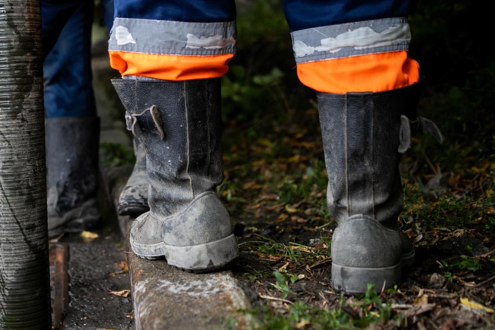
For the muddy rubber boot at (369,182), the width is 0.11 m.
The camera is separated from the muddy rubber boot at (369,182) by 1.34 m.
